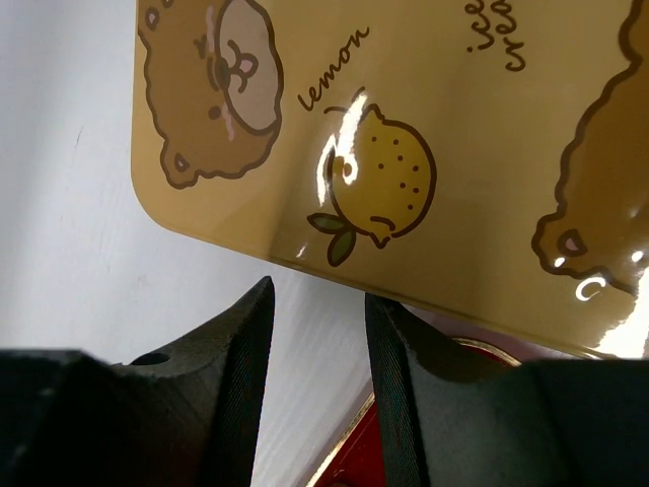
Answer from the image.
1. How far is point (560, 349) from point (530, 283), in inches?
0.7 inches
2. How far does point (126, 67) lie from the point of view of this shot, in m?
0.196 meters
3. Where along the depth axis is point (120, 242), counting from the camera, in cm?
21.1 centimeters
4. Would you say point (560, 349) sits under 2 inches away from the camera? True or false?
false
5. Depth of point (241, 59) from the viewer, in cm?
11.1 centimeters
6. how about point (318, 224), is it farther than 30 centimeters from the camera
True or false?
false
